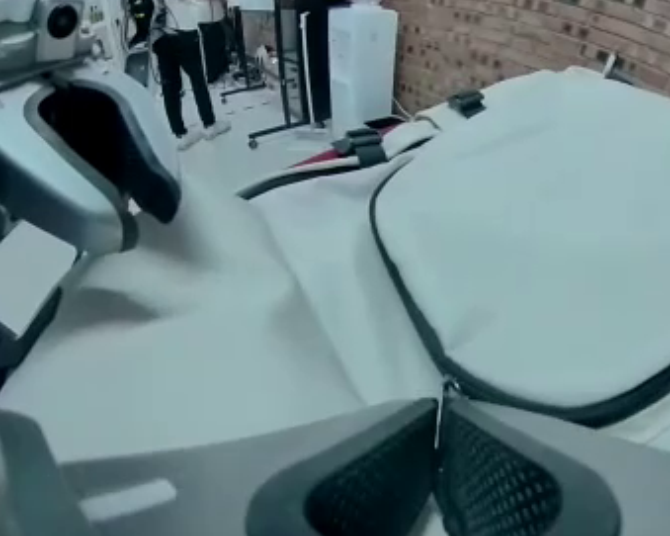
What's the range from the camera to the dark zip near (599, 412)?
8.8 cm
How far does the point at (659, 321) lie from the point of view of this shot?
7.6 cm
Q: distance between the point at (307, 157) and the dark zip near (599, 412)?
191.3 cm
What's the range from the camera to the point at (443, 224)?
16.9 cm
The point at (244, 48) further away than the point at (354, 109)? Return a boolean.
true
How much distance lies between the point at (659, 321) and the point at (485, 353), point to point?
8.1 cm
